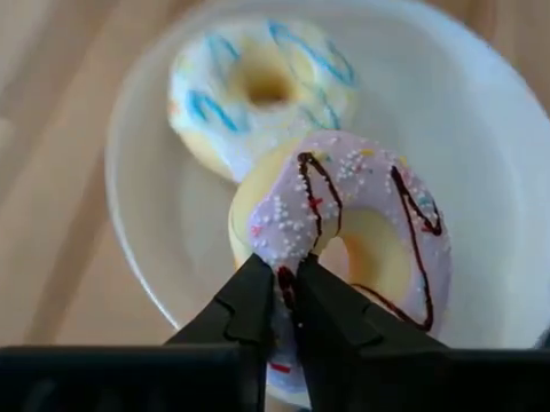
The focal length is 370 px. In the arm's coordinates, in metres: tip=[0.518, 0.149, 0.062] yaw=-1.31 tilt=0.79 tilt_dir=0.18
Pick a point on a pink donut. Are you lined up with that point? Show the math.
Pink donut: pixel (352, 235)
Where the gripper would land if lowered straight down: (271, 302)
Offset right in the picture ~ 0.022 m
Offset up in the picture ~ 0.013 m
Picture right, in the arm's axes = (cos(yaw), sin(yaw)) = (cos(-1.31), sin(-1.31)) = (0.258, -0.966)
Picture up, in the arm's axes = (-sin(yaw), cos(yaw)) = (0.966, 0.258)
Move = offset right * picture right + offset up * picture up = 0.022 * (0.258, -0.966) + 0.013 * (0.966, 0.258) = (0.018, -0.018) m
Target = tip + move = (0.518, 0.149) + (0.018, -0.018) = (0.536, 0.131) m
Distance to move = sqrt(0.018**2 + (-0.018)**2) = 0.025 m
Lined up (within 0.02 m)? 0.025 >= 0.02, so no
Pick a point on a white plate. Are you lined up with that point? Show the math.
White plate: pixel (504, 160)
Where the gripper would land if lowered straight down: (271, 302)
Offset right in the picture ~ 0.113 m
Offset up in the picture ~ 0.066 m
Picture right, in the arm's axes = (cos(yaw), sin(yaw)) = (cos(-1.31), sin(-1.31)) = (0.258, -0.966)
Picture up, in the arm's axes = (-sin(yaw), cos(yaw)) = (0.966, 0.258)
Move = offset right * picture right + offset up * picture up = 0.113 * (0.258, -0.966) + 0.066 * (0.966, 0.258) = (0.093, -0.092) m
Target = tip + move = (0.518, 0.149) + (0.093, -0.092) = (0.611, 0.057) m
Distance to move = sqrt(0.093**2 + (-0.092)**2) = 0.131 m
Lined up (within 0.02 m)? 0.131 >= 0.02, so no
